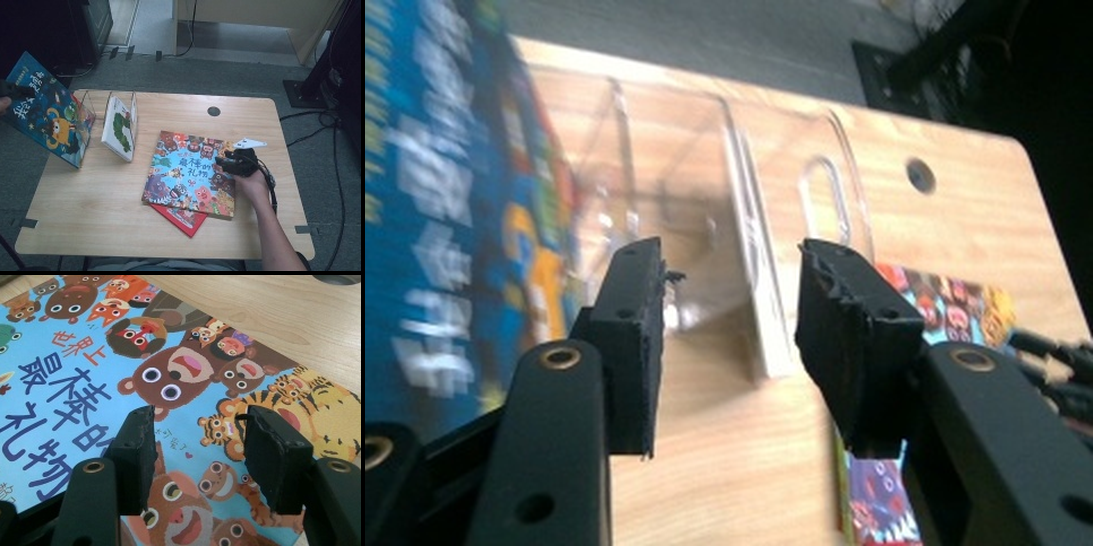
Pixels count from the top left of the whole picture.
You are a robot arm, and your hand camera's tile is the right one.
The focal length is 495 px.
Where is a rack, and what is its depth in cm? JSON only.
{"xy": [748, 194], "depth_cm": 33.1}
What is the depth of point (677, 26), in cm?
147.2
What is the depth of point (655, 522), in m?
0.36
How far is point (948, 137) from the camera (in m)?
0.67
